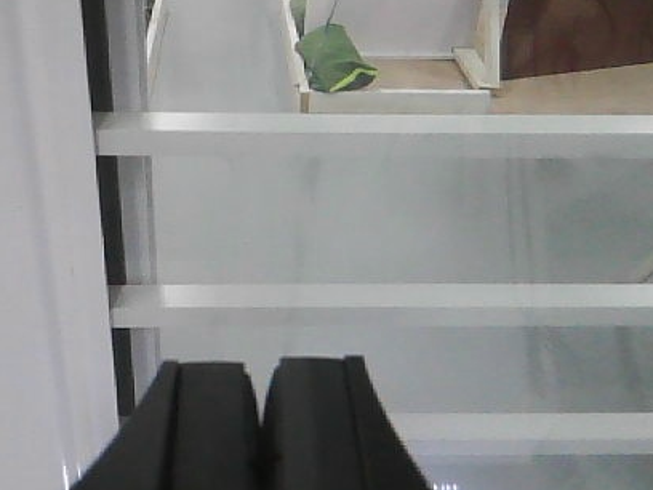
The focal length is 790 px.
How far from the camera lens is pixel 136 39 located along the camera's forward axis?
0.791 ft

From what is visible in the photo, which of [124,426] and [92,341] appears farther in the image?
[92,341]

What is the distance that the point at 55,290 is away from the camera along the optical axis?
27.0 cm

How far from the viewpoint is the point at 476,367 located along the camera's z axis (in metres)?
0.309

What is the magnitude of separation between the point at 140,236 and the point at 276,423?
18.7 centimetres

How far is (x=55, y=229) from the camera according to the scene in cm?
25.7

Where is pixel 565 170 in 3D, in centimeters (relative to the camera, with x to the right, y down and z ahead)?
(8.0, -2.5, 27.5)

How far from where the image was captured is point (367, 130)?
25.4 cm

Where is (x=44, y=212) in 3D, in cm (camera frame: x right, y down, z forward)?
(-9.3, -1.1, 25.3)

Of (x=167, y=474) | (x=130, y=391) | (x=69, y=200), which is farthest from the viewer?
(x=130, y=391)

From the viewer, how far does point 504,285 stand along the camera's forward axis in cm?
29.6

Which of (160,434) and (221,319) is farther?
(221,319)

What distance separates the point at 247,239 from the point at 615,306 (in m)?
0.137

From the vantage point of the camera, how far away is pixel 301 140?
25.1 centimetres

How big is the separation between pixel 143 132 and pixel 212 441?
16.1 cm

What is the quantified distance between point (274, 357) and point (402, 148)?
0.098 meters

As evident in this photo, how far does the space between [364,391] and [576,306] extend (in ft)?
0.606

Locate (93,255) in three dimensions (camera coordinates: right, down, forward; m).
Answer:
(-0.079, 0.004, 0.264)

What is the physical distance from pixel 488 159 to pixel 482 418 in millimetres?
109

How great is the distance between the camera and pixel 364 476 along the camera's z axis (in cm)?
9.1

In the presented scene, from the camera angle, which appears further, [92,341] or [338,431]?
[92,341]

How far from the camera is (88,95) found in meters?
0.239

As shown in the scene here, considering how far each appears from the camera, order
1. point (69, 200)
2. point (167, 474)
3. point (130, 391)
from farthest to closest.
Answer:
point (130, 391)
point (69, 200)
point (167, 474)
